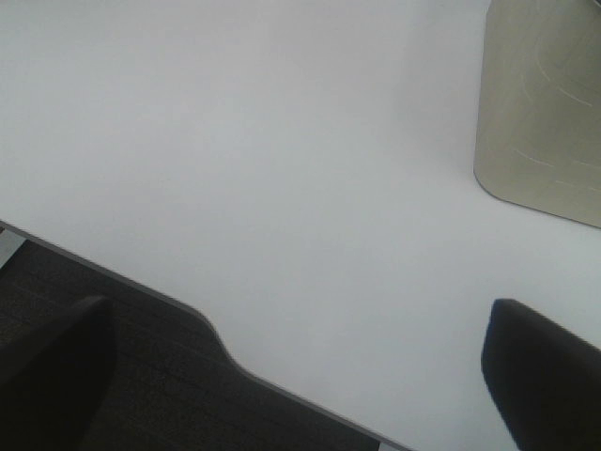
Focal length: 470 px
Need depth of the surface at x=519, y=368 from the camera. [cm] 10.5 centimetres.
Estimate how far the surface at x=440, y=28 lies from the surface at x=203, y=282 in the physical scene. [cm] 41.3 centimetres.
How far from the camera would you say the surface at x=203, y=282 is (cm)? 35.0 centimetres.
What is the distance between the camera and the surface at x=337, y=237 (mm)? 385 millimetres.
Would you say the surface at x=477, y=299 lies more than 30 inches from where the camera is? No.
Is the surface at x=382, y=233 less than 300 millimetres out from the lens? No.
